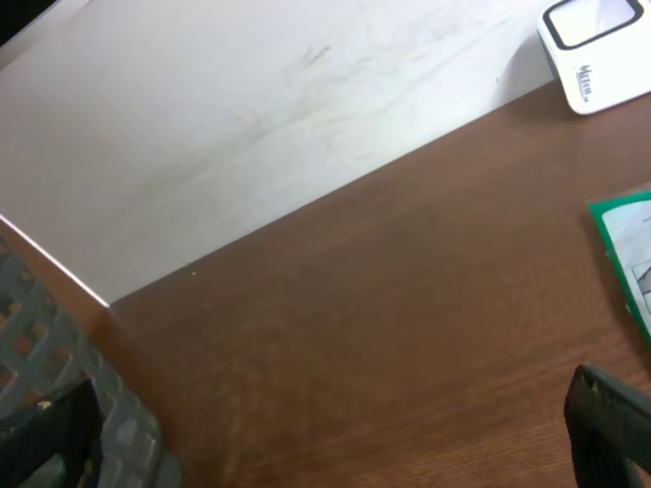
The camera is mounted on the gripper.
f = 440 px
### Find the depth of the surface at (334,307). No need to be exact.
About 42cm

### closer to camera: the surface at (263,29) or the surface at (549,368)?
The surface at (549,368)

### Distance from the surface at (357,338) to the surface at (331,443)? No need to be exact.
About 9cm

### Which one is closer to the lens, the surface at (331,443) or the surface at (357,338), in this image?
The surface at (331,443)

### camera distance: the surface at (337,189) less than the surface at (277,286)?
No

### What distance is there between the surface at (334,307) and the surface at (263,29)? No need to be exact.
About 35cm

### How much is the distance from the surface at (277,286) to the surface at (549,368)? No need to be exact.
About 31cm

